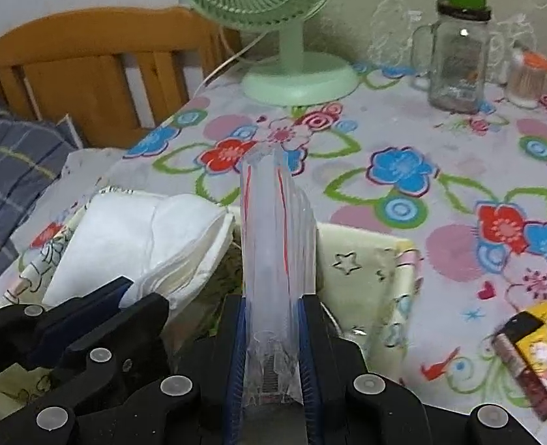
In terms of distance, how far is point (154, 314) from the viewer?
14.3 centimetres

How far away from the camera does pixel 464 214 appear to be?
33.5 cm

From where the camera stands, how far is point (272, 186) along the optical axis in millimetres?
149

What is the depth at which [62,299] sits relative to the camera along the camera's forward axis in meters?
0.175

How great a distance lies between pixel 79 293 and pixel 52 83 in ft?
3.128

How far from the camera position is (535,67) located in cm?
42.9

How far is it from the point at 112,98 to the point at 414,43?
666mm

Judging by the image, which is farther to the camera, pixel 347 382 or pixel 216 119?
pixel 216 119

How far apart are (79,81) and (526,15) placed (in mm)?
938

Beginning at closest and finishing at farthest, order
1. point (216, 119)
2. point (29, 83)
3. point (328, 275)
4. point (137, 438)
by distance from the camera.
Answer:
point (137, 438), point (328, 275), point (216, 119), point (29, 83)

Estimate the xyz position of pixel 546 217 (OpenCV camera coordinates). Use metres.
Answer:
(0.260, -0.002, 0.319)

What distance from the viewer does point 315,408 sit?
7.6cm

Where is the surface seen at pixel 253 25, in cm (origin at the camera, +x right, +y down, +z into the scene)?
(-2.4, -23.9, 44.6)

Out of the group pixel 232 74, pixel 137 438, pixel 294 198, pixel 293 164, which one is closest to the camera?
pixel 137 438

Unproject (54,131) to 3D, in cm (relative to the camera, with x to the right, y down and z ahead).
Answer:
(-55.1, -22.4, 88.5)

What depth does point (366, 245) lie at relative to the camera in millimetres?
193

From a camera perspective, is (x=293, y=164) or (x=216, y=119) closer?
(x=293, y=164)

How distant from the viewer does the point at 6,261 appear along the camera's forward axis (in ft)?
2.339

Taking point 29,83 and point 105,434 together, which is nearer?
point 105,434

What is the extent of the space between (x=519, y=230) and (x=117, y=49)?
0.796m

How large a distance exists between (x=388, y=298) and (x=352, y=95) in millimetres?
413

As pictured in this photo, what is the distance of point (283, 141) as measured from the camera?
1.490 feet

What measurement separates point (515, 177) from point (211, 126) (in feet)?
1.202
